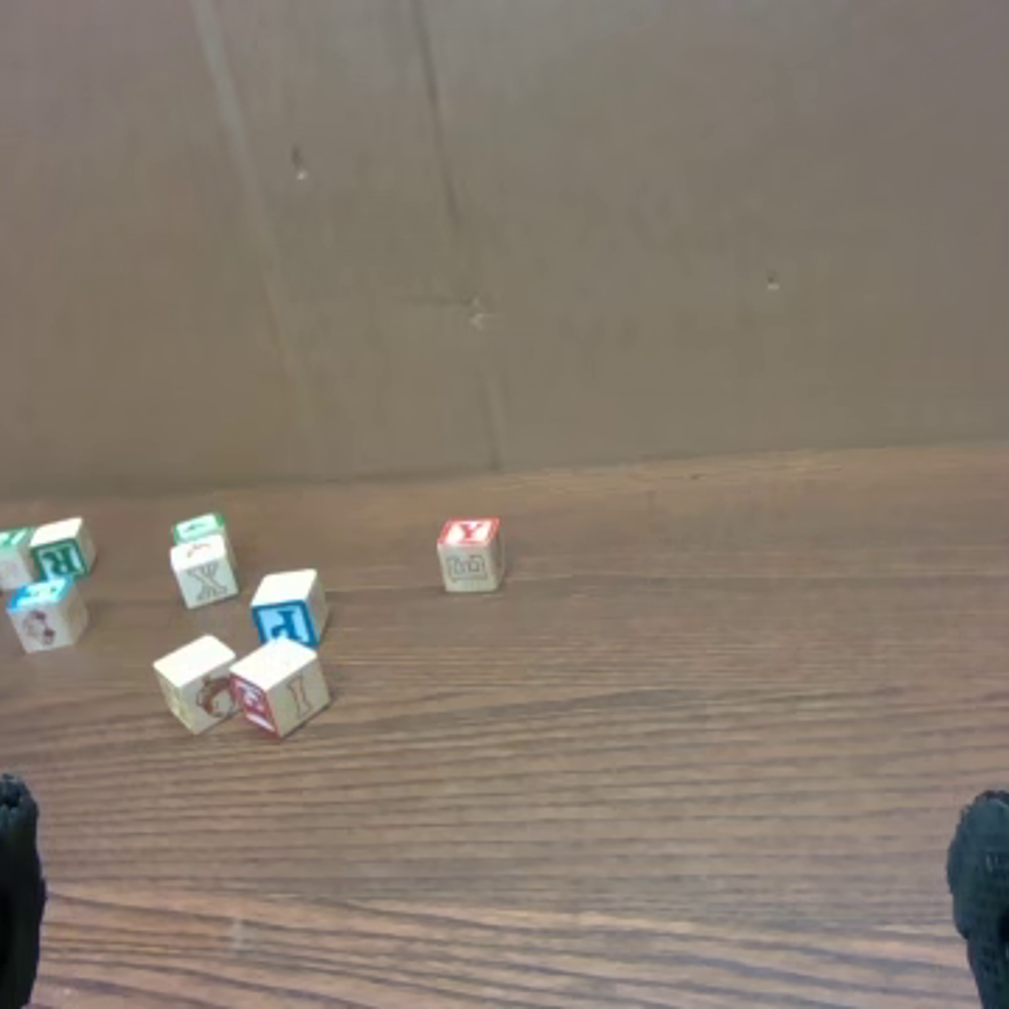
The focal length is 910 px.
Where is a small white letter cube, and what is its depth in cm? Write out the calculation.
Pixel: (194, 671)
Opposite edges: (184, 649), (221, 718)
Span in pixels = sqrt((221 - 184)^2 + (718 - 649)^2) = 78 px
True span: about 3.7 cm
Depth = focal length * true span / span in pixels = 910 * 3.7 / 78 = 43.2 cm
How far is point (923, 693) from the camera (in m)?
0.378
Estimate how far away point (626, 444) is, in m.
0.637
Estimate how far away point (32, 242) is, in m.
0.668
